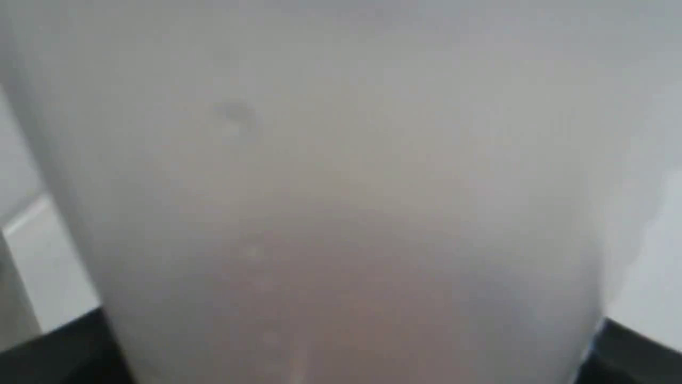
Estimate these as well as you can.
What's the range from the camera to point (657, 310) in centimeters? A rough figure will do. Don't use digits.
twenty centimetres
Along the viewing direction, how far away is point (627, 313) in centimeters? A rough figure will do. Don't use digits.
twenty centimetres
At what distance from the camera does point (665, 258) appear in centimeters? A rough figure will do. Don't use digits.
twenty-two centimetres
